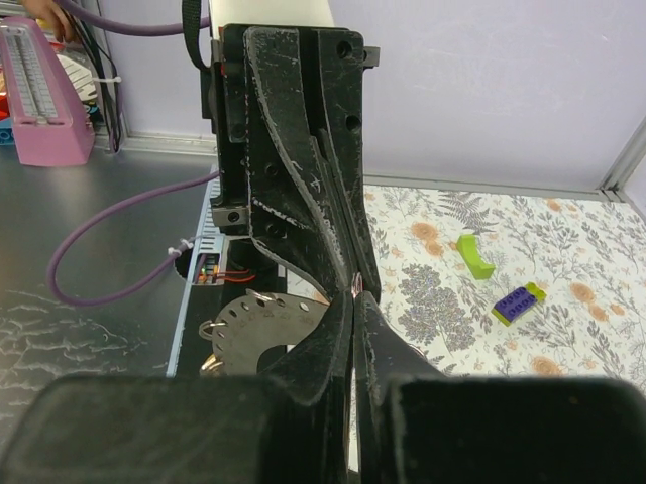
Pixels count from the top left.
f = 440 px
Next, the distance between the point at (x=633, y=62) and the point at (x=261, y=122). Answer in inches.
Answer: Roughly 33.6 inches in a straight line.
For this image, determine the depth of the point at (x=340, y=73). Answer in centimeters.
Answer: 19.2 centimeters from the camera.
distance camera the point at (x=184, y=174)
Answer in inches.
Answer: 29.7 inches or so.
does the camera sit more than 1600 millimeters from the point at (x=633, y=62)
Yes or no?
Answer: no
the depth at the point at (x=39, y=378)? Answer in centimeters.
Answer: Roughly 47.4 centimeters from the viewpoint.
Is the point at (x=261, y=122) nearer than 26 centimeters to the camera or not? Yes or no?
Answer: yes
